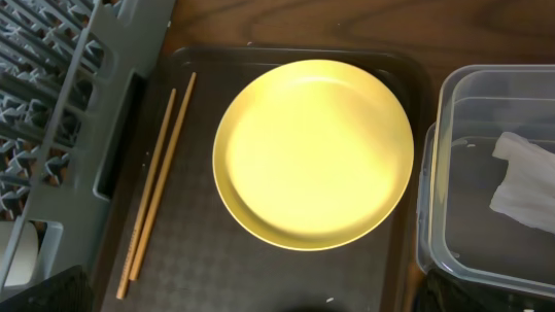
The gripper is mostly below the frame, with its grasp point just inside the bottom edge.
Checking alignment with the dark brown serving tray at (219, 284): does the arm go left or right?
left
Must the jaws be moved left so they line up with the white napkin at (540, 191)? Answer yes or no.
no
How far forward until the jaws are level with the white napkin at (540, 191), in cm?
15.2
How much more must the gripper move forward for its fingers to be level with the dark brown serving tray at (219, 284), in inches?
7.0
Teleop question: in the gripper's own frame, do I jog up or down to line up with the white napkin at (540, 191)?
down
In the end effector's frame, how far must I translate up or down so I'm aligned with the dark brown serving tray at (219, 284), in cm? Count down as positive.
16.1
